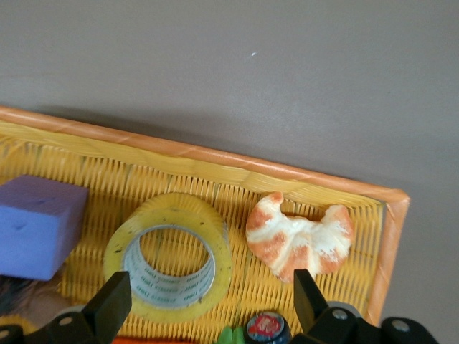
fingertip offset to the purple block at x=36, y=223 ... left: 5.4 in / up: 0.6 in / forward: 1.9 in
the tape at x=170, y=256 camera distance ... 11.6 in
the croissant at x=302, y=240 forward separation from the fingertips along the gripper's pointing direction ... 3.3 in
the croissant at x=302, y=240 lateral offset from jaws ... right: 3.0 in
the tape at x=170, y=256 left or right of hand ... left
